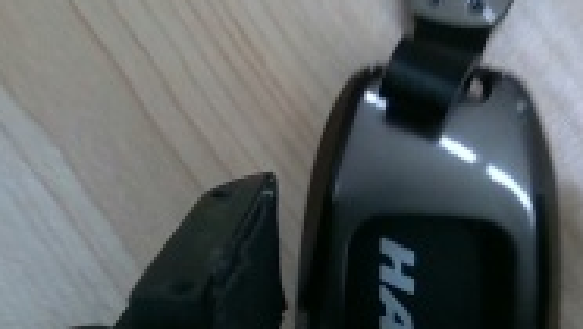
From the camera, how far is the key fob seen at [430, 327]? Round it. Roughly 10 centimetres.
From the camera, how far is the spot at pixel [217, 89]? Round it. Roughly 13 centimetres.
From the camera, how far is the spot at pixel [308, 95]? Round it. Roughly 12 centimetres.
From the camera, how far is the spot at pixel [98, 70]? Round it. Roughly 13 centimetres.
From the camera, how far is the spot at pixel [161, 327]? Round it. Roughly 7 centimetres.
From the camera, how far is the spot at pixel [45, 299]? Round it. Roughly 13 centimetres.
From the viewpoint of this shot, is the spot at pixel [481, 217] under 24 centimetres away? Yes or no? Yes
